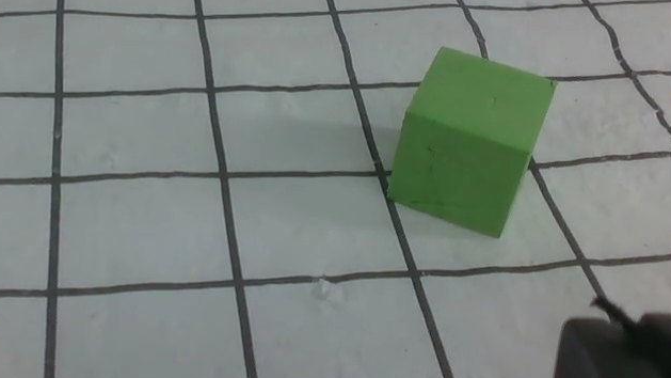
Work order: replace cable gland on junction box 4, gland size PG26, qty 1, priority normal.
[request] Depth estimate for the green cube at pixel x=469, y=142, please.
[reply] Around 25.9 cm
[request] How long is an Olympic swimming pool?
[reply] 50 metres
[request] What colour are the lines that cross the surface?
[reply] The lines are dark grey.
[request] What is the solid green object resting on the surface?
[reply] A cube-shaped block
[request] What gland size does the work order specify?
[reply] PG26
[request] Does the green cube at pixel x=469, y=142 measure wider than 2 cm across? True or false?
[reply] True
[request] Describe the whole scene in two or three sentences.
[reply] A plain block with flat faces rests on a pale surface marked with a grid of dark, slightly wavy lines. Part of a dark gripper is visible in the bottom right corner. The rest of the surface is mostly empty, apart from a few small marks.
